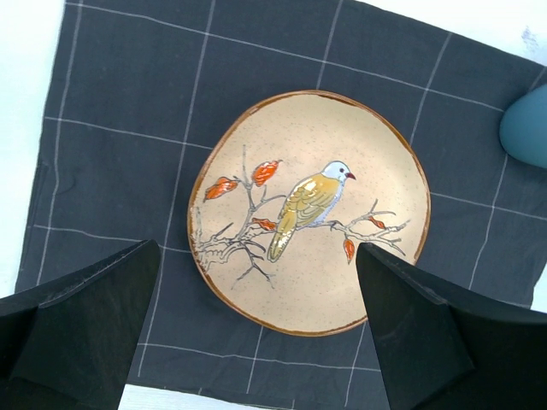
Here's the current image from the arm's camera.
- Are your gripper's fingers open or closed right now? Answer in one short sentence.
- The gripper's fingers are open.
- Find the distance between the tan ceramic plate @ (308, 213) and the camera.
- 28.6 cm.
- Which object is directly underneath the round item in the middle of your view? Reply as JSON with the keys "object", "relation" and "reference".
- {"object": "dark checked cloth", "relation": "under", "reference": "plate"}
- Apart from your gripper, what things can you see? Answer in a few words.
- Plate, dark checked cloth, part of a blue-teal object, white surface
